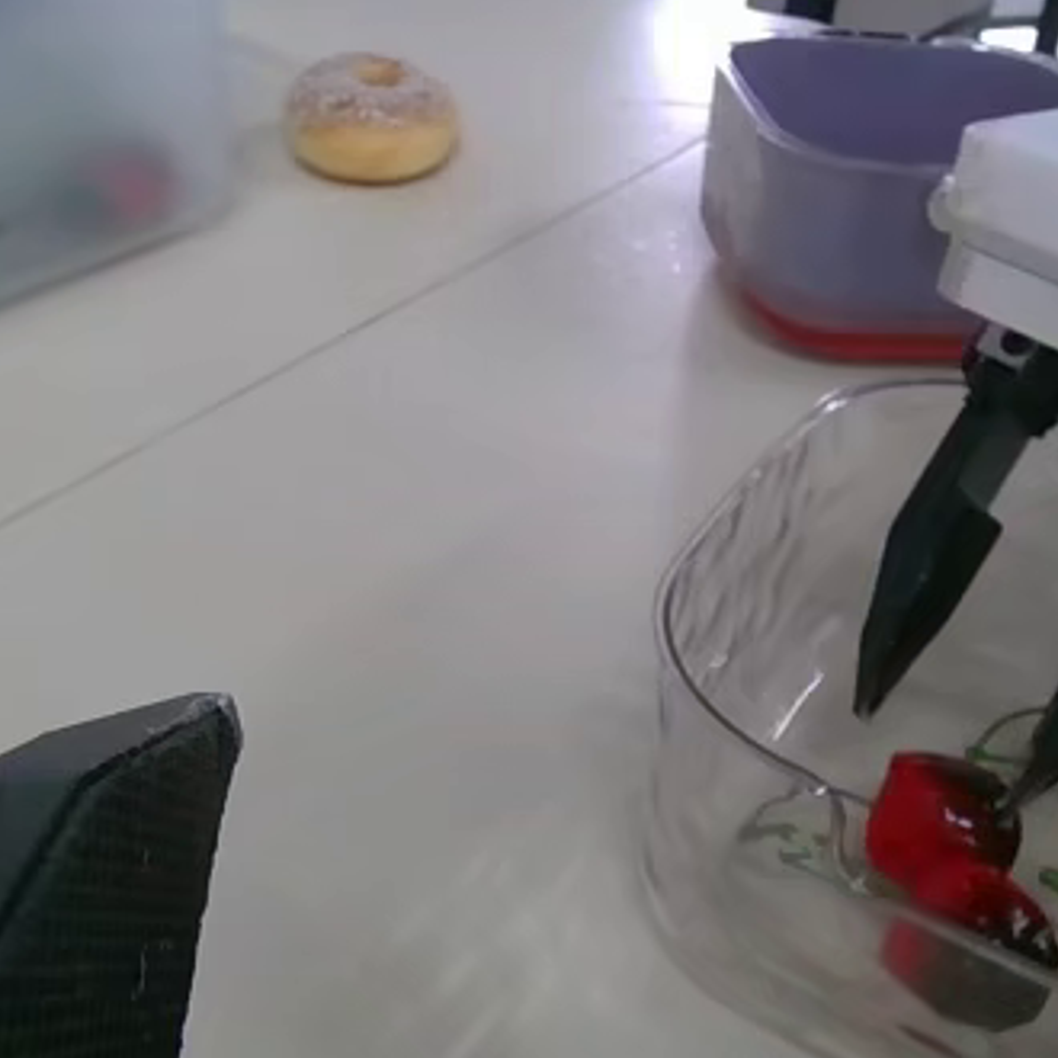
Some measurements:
Question: x, y, z in mm of the cherry relative to the camera (x right, y down, z forward)?
Answer: 77, 34, 252

Question: x, y, z in mm of the small donut relative to the camera (x right, y down, z forward)?
Answer: -80, -223, 540

